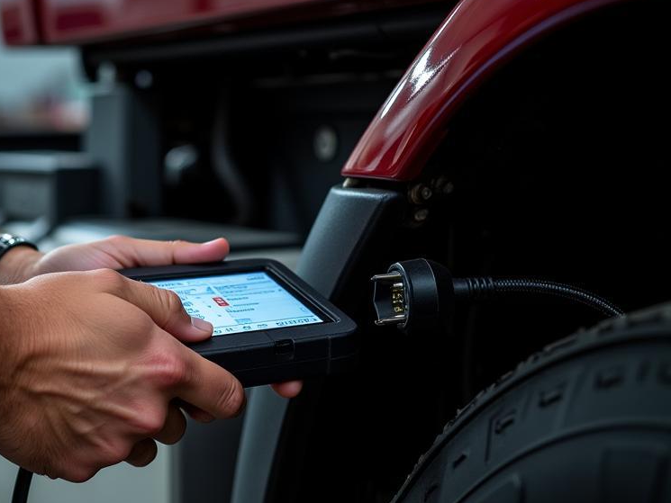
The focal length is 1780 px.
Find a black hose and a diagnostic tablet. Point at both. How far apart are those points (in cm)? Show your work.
Black hose: at (532, 288), depth: about 123.8 cm
Diagnostic tablet: at (259, 318), depth: about 130.5 cm
Offset across the image: about 19.0 cm
Depth offset = 130.5 - 123.8 = 6.7 cm
Straight-line distance = sqrt(offset across the image^2 + depth offset^2) = sqrt(19.0^2 + 6.7^2) = 20.1 cm
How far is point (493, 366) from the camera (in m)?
1.472
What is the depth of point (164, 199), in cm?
199.7
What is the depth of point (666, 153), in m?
1.383
